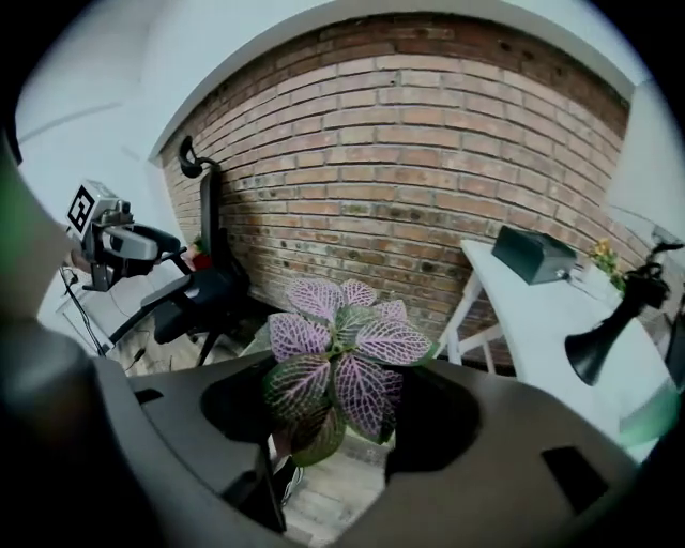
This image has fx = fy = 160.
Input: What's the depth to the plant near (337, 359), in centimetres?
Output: 7.5 centimetres.
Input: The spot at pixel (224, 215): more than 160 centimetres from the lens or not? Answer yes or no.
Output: No.
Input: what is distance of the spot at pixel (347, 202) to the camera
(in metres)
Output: 0.544 metres.
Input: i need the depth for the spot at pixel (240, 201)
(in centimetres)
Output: 73.0 centimetres.
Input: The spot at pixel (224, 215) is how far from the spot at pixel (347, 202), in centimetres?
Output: 80.3 centimetres.
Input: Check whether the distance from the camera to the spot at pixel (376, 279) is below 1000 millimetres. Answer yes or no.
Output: Yes.
